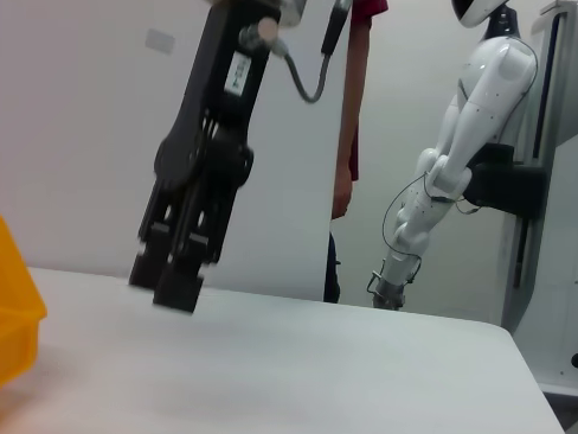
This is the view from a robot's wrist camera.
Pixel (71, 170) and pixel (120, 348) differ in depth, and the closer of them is pixel (120, 348).
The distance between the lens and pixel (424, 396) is 54 cm.
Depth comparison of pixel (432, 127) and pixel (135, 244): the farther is pixel (432, 127).
